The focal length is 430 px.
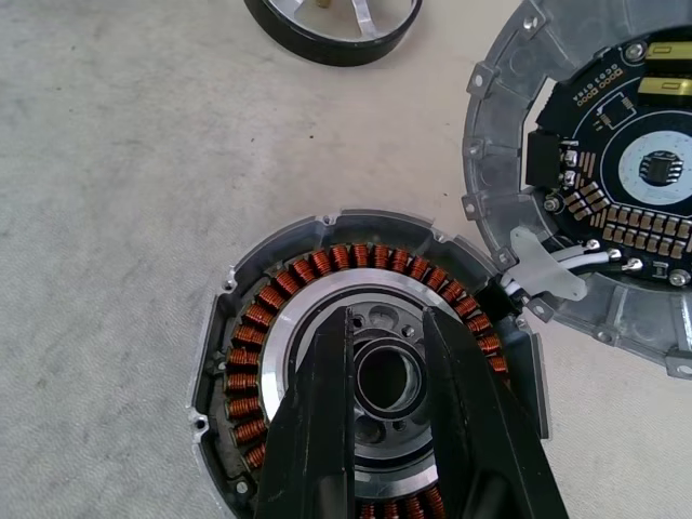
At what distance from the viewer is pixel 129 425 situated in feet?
0.338

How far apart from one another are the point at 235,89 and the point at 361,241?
0.254 feet

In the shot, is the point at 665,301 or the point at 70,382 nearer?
the point at 665,301

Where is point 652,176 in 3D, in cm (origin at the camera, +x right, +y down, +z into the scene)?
(5.8, -1.6, 7.8)

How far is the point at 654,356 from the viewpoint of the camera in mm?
86

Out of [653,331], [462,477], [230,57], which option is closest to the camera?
[462,477]

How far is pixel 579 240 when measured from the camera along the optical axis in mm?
93

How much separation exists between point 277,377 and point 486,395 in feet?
0.162

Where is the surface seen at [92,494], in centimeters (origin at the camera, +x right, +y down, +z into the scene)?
(-5.7, 5.4, 9.6)

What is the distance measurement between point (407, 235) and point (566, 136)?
4.5cm

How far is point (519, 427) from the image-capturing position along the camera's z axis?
0.065 metres

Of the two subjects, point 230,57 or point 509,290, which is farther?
point 230,57

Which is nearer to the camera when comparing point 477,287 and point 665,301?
point 665,301

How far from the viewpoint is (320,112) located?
6.19 inches

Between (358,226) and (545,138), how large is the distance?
0.050 metres

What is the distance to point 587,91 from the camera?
8.2 centimetres

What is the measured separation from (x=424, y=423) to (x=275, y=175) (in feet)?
0.291

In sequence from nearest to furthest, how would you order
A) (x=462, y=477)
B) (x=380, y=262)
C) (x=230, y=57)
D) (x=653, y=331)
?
(x=462, y=477), (x=653, y=331), (x=380, y=262), (x=230, y=57)

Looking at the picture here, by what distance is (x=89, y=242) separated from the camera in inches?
4.63

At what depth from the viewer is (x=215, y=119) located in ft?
0.473

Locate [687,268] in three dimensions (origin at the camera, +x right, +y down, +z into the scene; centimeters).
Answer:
(6.6, 0.1, 8.0)

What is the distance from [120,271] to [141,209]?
2.0 centimetres

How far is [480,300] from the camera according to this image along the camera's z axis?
4.45 inches
